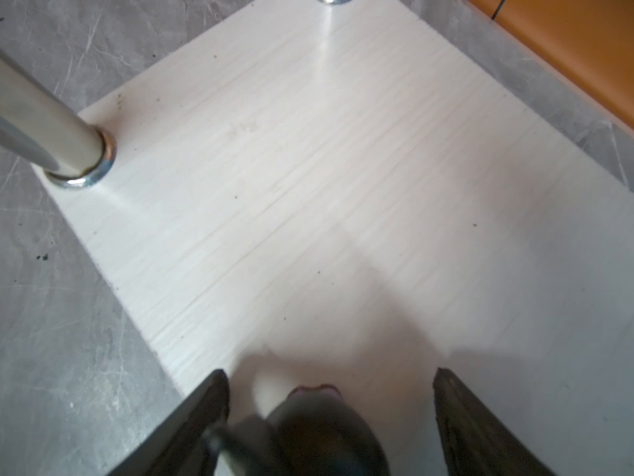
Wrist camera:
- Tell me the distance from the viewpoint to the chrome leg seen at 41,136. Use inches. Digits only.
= 4.0
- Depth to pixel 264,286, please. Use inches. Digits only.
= 4.4
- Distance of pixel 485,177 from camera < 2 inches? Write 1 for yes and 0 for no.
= 0
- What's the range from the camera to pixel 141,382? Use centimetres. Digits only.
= 16.5
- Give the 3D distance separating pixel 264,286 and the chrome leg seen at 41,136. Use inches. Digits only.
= 3.7
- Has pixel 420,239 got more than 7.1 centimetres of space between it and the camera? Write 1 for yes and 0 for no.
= 1
